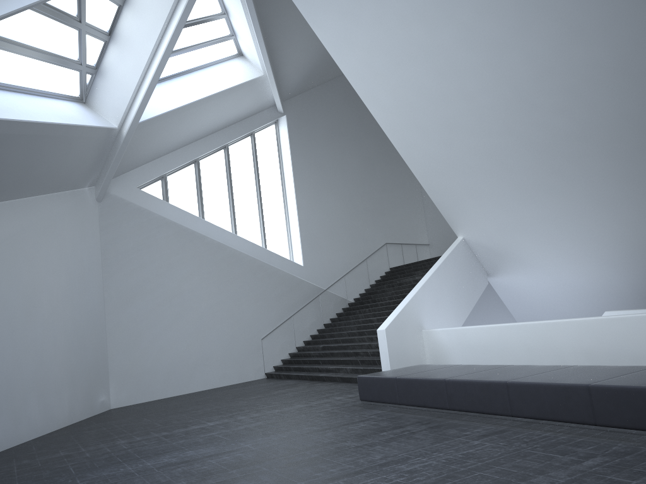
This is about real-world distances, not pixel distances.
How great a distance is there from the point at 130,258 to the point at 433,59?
32.1 ft

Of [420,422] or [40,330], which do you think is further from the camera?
[40,330]

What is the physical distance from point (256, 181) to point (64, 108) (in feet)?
29.0

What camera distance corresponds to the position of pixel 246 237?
1972 centimetres

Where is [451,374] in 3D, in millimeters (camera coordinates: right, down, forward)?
(1965, 2023, 8564)

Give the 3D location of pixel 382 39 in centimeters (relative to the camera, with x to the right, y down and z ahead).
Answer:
(126, -429, 1182)

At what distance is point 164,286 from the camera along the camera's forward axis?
16382 mm

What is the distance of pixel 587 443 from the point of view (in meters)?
5.88

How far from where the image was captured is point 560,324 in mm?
10718

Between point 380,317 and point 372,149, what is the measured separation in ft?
31.8

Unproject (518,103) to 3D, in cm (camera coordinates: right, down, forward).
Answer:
(387, -274, 1108)

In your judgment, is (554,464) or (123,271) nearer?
(554,464)

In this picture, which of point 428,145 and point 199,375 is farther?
point 199,375

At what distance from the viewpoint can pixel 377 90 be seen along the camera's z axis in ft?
44.4

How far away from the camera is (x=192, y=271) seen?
676 inches

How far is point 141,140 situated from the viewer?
15.5 m

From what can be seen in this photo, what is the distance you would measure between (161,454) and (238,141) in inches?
550

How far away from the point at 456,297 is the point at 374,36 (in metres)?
8.01

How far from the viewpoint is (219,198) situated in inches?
756

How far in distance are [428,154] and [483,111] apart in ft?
9.41

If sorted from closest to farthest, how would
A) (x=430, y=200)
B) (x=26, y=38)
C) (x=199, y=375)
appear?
(x=26, y=38) → (x=199, y=375) → (x=430, y=200)

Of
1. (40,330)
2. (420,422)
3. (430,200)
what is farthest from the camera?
(430,200)

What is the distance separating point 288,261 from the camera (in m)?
20.1
